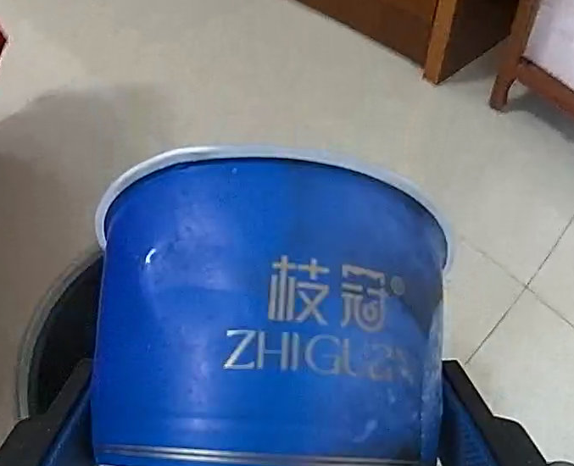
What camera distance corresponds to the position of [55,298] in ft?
1.059

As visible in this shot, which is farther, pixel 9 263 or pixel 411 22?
pixel 411 22

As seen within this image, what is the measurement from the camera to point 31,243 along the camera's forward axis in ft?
2.121

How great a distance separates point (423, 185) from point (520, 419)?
35.4cm

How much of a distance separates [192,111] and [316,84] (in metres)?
0.215

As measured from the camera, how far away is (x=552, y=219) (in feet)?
2.297

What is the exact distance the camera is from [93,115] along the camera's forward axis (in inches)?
31.63

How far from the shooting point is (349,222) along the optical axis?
85 millimetres

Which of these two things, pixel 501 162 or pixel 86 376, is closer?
pixel 86 376

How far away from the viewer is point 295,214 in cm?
8.3

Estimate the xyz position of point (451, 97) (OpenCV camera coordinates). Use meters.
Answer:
(0.288, -0.237, 0.858)

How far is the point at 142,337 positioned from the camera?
0.270ft

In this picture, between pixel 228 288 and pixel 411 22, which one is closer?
pixel 228 288

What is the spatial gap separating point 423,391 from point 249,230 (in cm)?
4.1

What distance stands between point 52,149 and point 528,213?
731mm

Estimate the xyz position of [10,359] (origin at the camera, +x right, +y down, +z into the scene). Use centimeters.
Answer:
(-32.8, 15.2, 54.5)

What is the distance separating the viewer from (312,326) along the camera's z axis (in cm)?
7.7

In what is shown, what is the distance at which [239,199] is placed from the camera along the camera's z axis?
0.084 metres

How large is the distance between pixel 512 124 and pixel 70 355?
0.773 metres

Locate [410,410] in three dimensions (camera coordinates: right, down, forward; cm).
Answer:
(2.1, 2.9, 8.1)

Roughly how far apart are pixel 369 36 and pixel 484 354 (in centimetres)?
64.0

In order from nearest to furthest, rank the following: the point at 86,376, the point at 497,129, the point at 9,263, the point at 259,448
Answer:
the point at 259,448, the point at 86,376, the point at 9,263, the point at 497,129

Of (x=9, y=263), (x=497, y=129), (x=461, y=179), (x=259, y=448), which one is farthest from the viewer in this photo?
(x=497, y=129)
